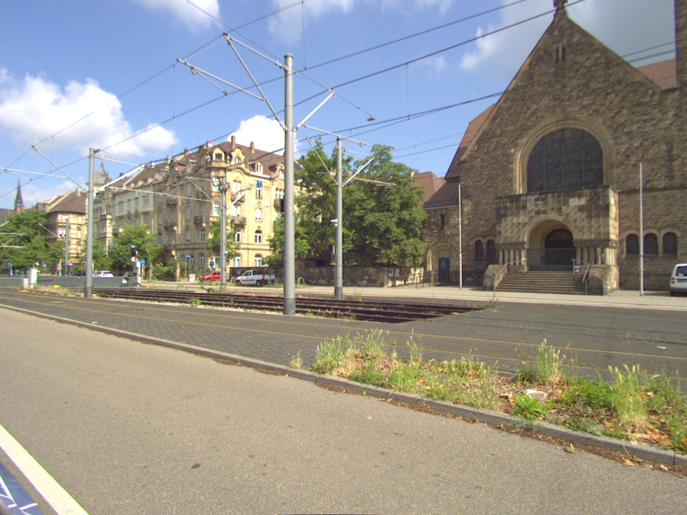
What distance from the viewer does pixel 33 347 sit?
25.7 ft

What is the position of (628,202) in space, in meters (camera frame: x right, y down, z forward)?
(19.83, -3.70, 30.32)

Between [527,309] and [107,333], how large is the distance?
1221 centimetres

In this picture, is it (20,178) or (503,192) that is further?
(503,192)

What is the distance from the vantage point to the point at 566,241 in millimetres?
32418

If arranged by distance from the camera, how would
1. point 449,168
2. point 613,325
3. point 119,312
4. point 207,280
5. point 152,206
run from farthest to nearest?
point 152,206, point 207,280, point 449,168, point 119,312, point 613,325

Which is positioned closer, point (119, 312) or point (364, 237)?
point (119, 312)

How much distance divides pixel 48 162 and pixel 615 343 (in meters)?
23.8

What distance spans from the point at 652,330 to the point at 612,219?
22.5 metres

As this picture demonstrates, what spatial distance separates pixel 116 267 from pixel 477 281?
56.6m

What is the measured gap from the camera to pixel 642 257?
25.1 meters

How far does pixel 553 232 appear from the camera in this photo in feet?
108

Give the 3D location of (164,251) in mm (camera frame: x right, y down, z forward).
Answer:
(-29720, -986, 70502)

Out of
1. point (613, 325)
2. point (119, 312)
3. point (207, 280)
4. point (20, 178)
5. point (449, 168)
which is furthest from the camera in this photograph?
point (207, 280)

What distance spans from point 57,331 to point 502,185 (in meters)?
33.6

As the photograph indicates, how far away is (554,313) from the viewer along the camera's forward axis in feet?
42.4

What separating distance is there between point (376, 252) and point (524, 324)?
25426mm

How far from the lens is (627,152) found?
30399mm

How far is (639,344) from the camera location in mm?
7385

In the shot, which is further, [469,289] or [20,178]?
[469,289]

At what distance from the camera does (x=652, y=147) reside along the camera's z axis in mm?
29525

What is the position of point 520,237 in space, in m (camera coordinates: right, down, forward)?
(12.80, -1.39, 31.38)

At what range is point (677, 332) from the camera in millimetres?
8790
